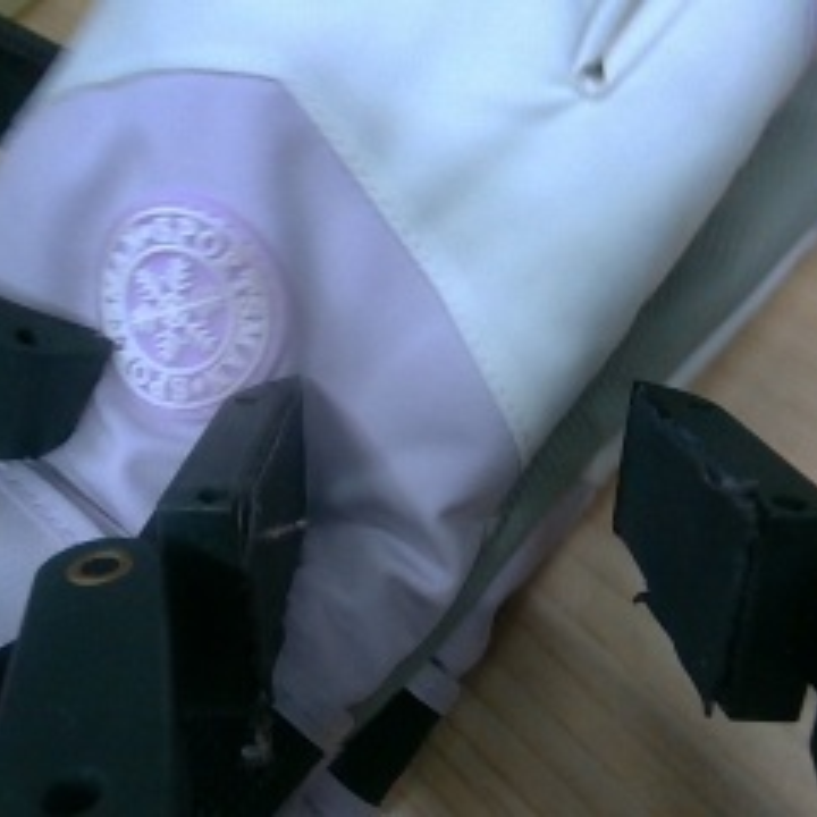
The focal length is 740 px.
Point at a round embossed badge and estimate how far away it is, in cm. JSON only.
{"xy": [188, 280], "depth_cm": 9.6}
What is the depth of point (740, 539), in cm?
7.1
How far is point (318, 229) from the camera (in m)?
0.102
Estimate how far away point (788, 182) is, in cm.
13.3
